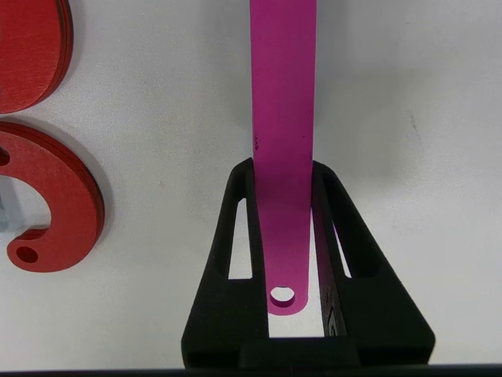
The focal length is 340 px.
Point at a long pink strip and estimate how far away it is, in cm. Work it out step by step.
Location: (283, 78)
Edges: (253, 158), (312, 158)
Span in the image = 312 - 253 = 59 px
Physical span: about 1.9 cm
Depth = focal length * physical span / span in the image = 340 * 1.9 / 59 = 10.9 cm
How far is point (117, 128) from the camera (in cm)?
13.4
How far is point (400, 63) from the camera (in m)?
0.120
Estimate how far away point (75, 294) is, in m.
0.176
